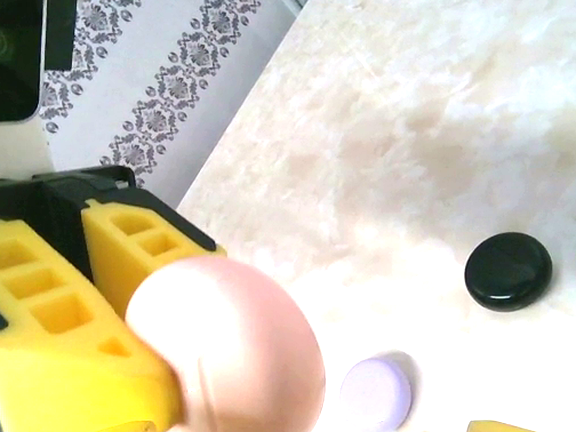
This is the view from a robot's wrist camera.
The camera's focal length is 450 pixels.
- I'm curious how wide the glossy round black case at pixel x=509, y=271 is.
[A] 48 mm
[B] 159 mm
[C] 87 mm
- A
